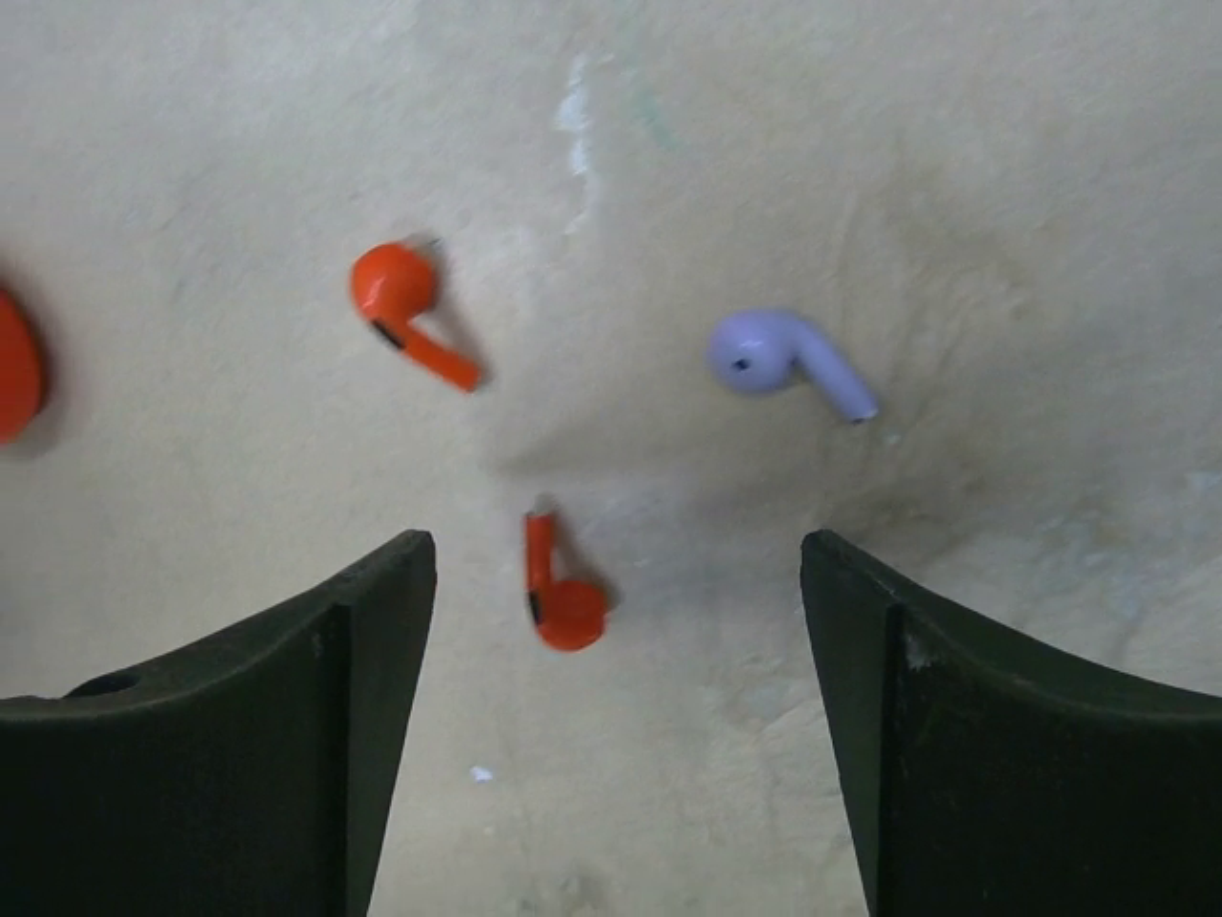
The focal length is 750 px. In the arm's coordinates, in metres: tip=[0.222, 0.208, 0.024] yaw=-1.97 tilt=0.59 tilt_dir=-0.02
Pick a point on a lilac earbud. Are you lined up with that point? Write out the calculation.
Lilac earbud: at (757, 344)
Going straight down, the gripper lands at: (635, 517)
Gap right in the picture ≈ 0.025 m
Gap up in the picture ≈ 0.041 m
Picture right, in the arm's axes = (cos(yaw), sin(yaw)) = (cos(-1.97), sin(-1.97)) = (-0.389, -0.921)
Picture up, in the arm's axes = (-sin(yaw), cos(yaw)) = (0.921, -0.389)
Move = gap right × picture right + gap up × picture up = 0.025 × (-0.389, -0.921) + 0.041 × (0.921, -0.389) = (0.028, -0.039) m
Target = tip + move = (0.222, 0.208) + (0.028, -0.039) = (0.250, 0.169) m
Distance to move = √(0.028² + (-0.039)²) = 0.048 m
Lined up (within 0.02 m)? 0.048 ≥ 0.02, so no
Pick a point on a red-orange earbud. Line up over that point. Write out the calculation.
Red-orange earbud: at (569, 606)
Going straight down, the gripper lands at: (635, 517)
Gap right in the picture ≈ -0.012 m
Gap up in the picture ≈ -0.019 m
Picture right, in the arm's axes = (cos(yaw), sin(yaw)) = (cos(-1.97), sin(-1.97)) = (-0.389, -0.921)
Picture up, in the arm's axes = (-sin(yaw), cos(yaw)) = (0.921, -0.389)
Move = gap right × picture right + gap up × picture up = -0.012 × (-0.389, -0.921) + (-0.019) × (0.921, -0.389) = (-0.013, 0.018) m
Target = tip + move = (0.222, 0.208) + (-0.013, 0.018) = (0.209, 0.226) m
Distance to move = √((-0.013)² + 0.018²) = 0.022 m
Lined up before the move (within 0.02 m)? 0.022 ≥ 0.02, so no
